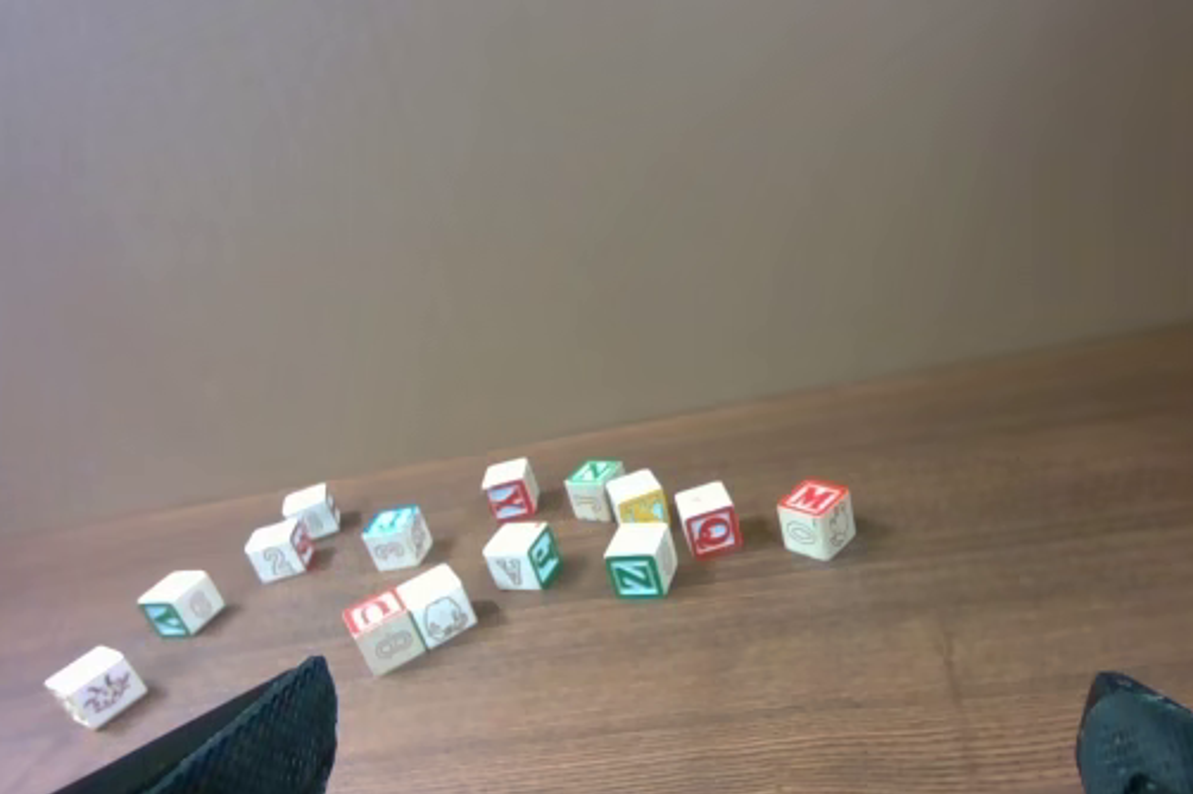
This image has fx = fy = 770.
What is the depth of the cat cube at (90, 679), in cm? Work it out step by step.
True size ≈ 3.8 cm
Opposite edges: (76, 660), (116, 713)
Size in pixels = sqrt((116 - 76)^2 + (713 - 660)^2) = 66 px
Distance from the camera = focal length * true size / size in pixels = 770 * 3.8 / 66 = 44.3 cm
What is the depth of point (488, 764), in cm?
34.6
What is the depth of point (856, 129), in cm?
54.9
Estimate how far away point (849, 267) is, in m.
0.592
